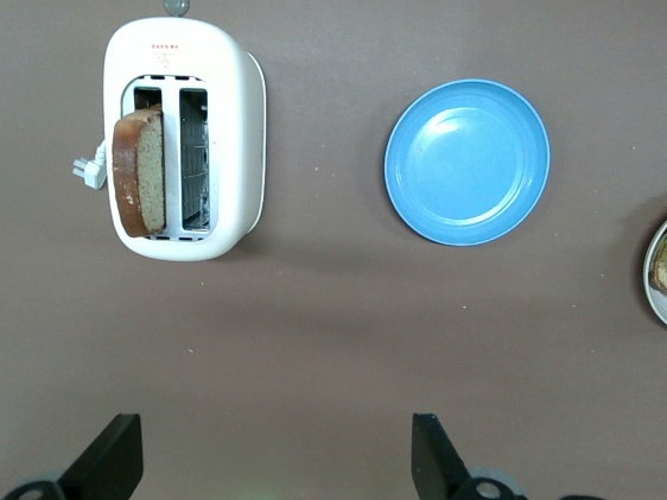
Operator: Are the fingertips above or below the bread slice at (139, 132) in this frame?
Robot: below
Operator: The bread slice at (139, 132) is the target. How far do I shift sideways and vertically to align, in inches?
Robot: left 4.8, then up 5.4
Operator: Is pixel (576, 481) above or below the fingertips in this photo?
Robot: below
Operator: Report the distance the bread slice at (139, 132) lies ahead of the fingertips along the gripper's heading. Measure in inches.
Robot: 8.3
